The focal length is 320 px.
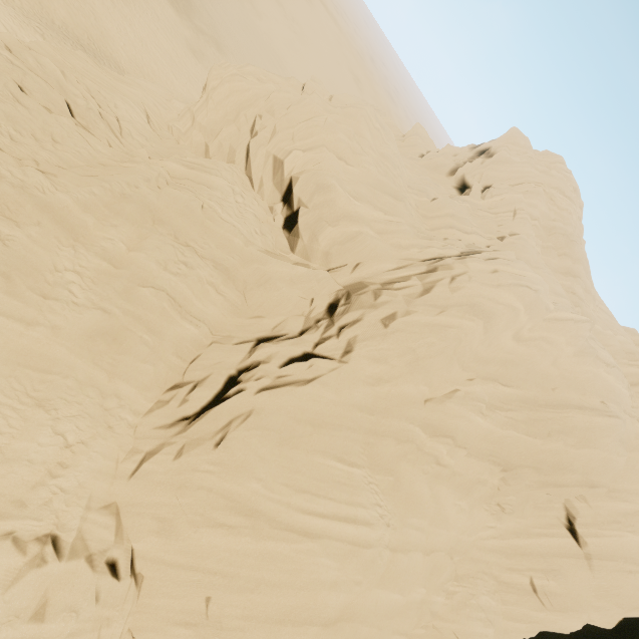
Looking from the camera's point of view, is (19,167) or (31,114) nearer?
(19,167)

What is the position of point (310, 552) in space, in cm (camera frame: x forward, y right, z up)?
(942, -27, -681)

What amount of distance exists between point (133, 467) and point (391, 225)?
46.1 feet

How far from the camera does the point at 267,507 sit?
381 inches

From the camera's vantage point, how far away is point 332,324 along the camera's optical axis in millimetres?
13172

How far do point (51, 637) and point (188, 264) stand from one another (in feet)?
37.0

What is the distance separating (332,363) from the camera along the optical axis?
11.8 metres

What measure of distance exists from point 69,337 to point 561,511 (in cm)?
2235

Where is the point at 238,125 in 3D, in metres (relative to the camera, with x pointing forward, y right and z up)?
(18.44, -4.67, 11.14)

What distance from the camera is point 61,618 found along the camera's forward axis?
7.92m

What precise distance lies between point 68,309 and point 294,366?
24.9ft

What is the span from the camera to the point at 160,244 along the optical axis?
41.3 feet

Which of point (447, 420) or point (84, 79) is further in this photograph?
point (84, 79)

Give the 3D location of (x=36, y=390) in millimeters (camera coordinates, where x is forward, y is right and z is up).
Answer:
(9767, -8593, -2158)

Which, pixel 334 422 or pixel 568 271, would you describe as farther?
pixel 568 271

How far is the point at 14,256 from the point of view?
9.60 m

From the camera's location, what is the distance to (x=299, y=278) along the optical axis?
14.6 metres

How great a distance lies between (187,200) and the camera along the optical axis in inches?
542

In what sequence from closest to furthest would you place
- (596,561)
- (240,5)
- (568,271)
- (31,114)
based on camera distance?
(31,114) → (596,561) → (568,271) → (240,5)

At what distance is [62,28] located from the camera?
28260 millimetres

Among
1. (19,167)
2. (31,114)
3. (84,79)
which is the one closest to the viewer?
(19,167)

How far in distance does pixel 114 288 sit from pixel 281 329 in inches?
255

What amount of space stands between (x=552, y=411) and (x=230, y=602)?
14.0 metres
